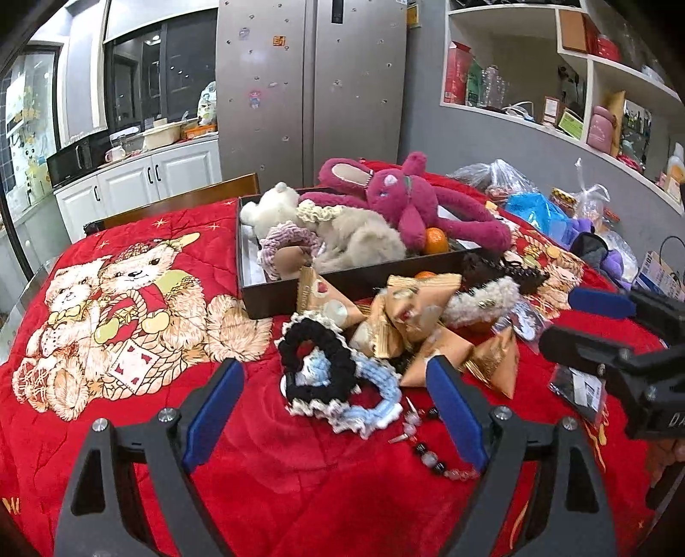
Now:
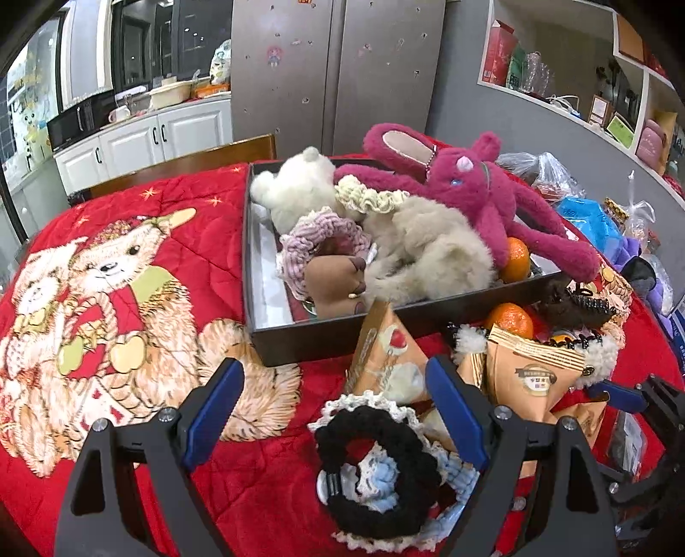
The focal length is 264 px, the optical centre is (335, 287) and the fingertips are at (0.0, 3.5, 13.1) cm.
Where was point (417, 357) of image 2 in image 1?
[339, 297]
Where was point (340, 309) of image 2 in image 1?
[294, 277]
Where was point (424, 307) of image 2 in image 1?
[348, 272]
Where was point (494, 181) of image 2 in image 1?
[415, 189]
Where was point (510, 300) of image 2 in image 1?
[426, 269]
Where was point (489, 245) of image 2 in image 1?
[404, 232]
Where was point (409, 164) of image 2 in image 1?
[352, 187]
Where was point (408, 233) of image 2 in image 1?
[340, 230]
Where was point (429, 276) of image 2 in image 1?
[354, 254]
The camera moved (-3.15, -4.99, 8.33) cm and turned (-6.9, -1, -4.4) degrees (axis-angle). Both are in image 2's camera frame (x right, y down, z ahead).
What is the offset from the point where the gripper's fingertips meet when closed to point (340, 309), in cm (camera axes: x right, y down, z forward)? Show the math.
Match in image 1: (294, 277)
Lens distortion: small
With the camera's turn undone = (294, 277) rotated by (6.9, 1, 4.4) degrees = (300, 242)
Shift in y = 242 - 309 = -67 px
Pixels from centre = 242 - 287 = -45 px
Depth = (focal length * move down - pixels from centre * move ahead) / shift = (264 * (-4.99) - (-45) * 8.33) / (-67) = (-1317.36 - (-374.85)) / (-67) = -942.51 / (-67) = 14.1 cm
Right of the camera = (x - centre x) * depth / focal length = (340 - 335) * 14.1 / 264 = 0.3 cm
Down from the camera = (y - centre y) * depth / focal length = (309 - 287) * 14.1 / 264 = 1.2 cm
From the fingertips = (right, down, depth) - fingertips = (0.3, 1.2, 14.1) - (0.0, 3.5, 13.1) = (0.3, -2.3, 1.0) cm
Between the fingers? no
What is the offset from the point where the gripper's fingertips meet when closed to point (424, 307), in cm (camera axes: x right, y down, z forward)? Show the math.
Match in image 1: (348, 272)
Lens distortion: small
With the camera's turn undone = (348, 272) rotated by (6.9, 1, 4.4) degrees = (355, 241)
Shift in x = 355 - 424 = -69 px
Pixels from centre = 355 - 335 = 20 px
Depth = (focal length * move right - pixels from centre * move ahead) / shift = (264 * (-3.15) - 20 * 8.33) / (-69) = (-831.6 - 166.6) / (-69) = -998.2 / (-69) = 14.5 cm
Right of the camera: about 5.1 cm
Down from the camera: about 1.2 cm
From the fingertips = (right, down, depth) - fingertips = (5.1, 1.2, 14.5) - (0.0, 3.5, 13.1) = (5.1, -2.3, 1.4) cm
Between the fingers? no
